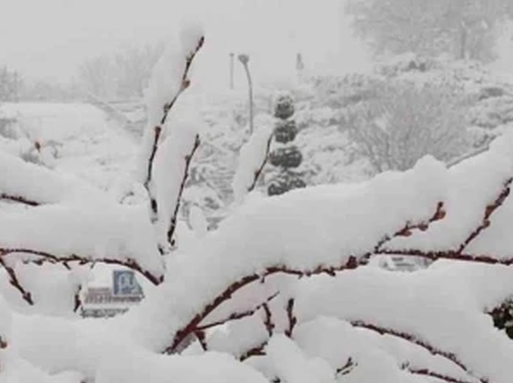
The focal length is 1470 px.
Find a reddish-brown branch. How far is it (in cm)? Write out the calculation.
Location: (292, 271)
Opposite edges: (164, 351), (444, 213)
Size in the image = √((444 - 164)² + (351 - 213)²) = 312 px
Actual size ≈ 61.8 cm
Distance = focal length · actual size / size in the image = 1470 · 61.8 / 312 = 291.2 cm
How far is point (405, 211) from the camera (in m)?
2.68
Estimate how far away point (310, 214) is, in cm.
283.0
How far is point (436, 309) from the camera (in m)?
3.16
